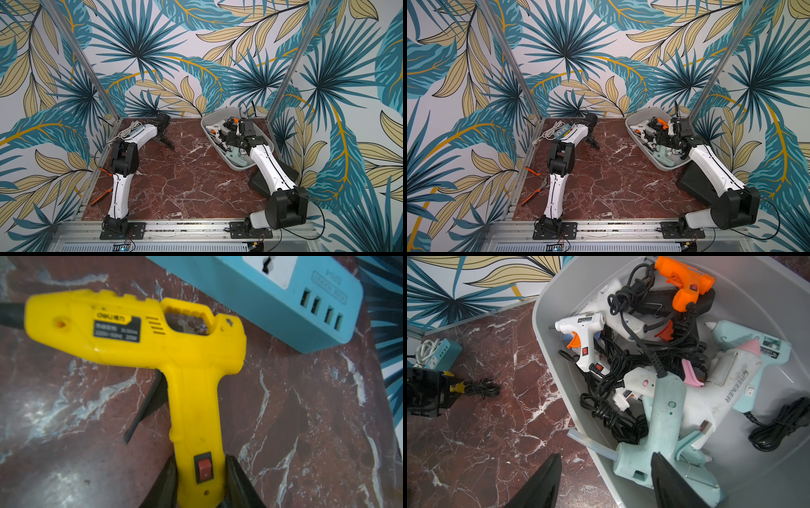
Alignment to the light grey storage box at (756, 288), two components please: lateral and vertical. 8.7 in to the right, then 4.2 in up
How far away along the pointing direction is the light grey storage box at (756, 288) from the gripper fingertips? 7.1 in
